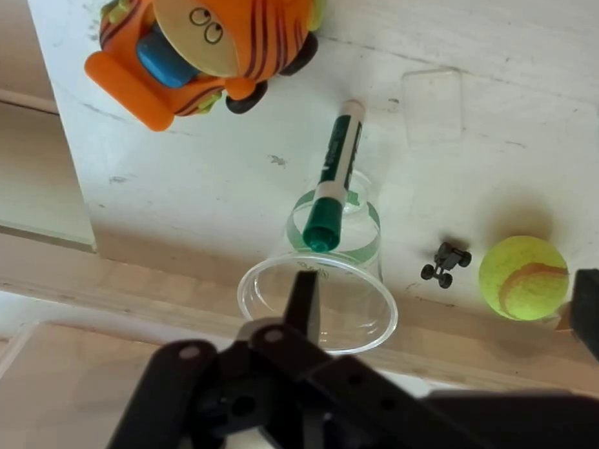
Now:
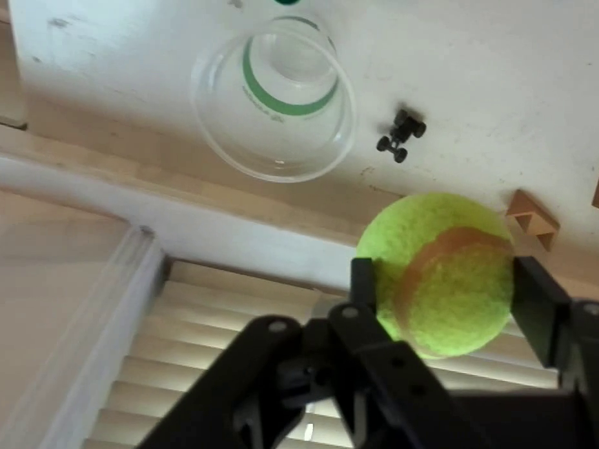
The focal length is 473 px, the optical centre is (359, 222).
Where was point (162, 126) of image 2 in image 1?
[216, 252]
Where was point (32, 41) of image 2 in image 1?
[97, 193]
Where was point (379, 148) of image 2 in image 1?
[424, 276]
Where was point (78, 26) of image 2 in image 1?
[135, 181]
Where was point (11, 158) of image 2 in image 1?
[85, 307]
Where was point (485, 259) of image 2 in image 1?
moved
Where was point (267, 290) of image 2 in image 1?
hidden
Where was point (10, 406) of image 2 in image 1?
out of view
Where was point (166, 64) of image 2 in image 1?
[216, 207]
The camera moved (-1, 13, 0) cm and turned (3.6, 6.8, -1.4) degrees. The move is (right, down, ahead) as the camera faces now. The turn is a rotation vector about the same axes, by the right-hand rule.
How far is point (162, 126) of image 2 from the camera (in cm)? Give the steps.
Same point in image 1: (216, 252)
Lens distortion: small
Without the rotation = (216, 252) rotated by (-3.6, -6.8, 1.4) degrees = (150, 280)
Parallax in y = 280 − 126 = 154 px
Pixels from centre = 280 − 222 = 58 px
Depth = (focal length × move down − pixels from centre × move ahead) / parallax = (473 × 13 − 58 × 0) / 154 = (6149 − 0) / 154 = 6149 / 154 = 39.9 cm
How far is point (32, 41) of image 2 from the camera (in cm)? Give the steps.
Same point in image 1: (97, 193)
Lens distortion: small
Without the rotation = (97, 193) rotated by (-3.6, -6.8, 1.4) degrees = (19, 214)
Parallax in y = 214 − 41 = 173 px
Pixels from centre = 214 − 222 = -8 px
Depth = (focal length × move down − pixels from centre × move ahead) / parallax = (473 × 13 − (-8) × 0) / 173 = (6149 − 0) / 173 = 6149 / 173 = 35.5 cm
